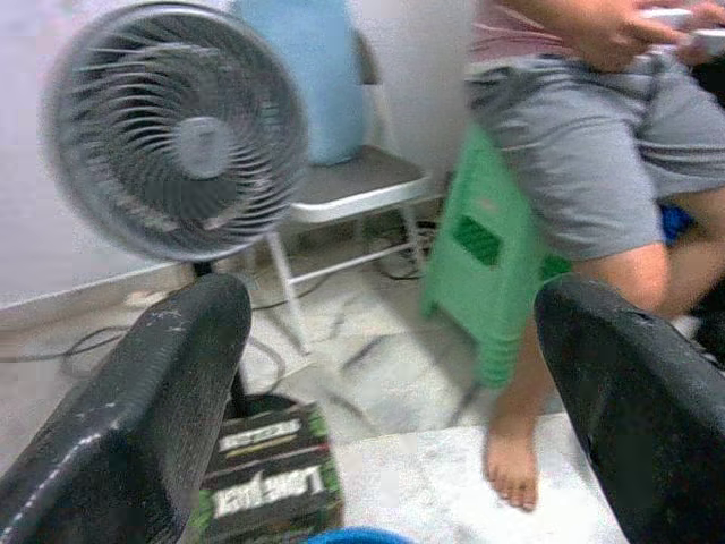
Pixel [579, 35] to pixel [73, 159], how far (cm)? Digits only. 68.7
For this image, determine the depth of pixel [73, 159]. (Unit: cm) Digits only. 43.1
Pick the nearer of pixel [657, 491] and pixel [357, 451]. pixel [657, 491]
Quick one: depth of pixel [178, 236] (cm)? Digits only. 52.0
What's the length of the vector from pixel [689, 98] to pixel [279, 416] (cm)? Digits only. 92.2
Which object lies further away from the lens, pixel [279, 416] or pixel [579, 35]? pixel [279, 416]
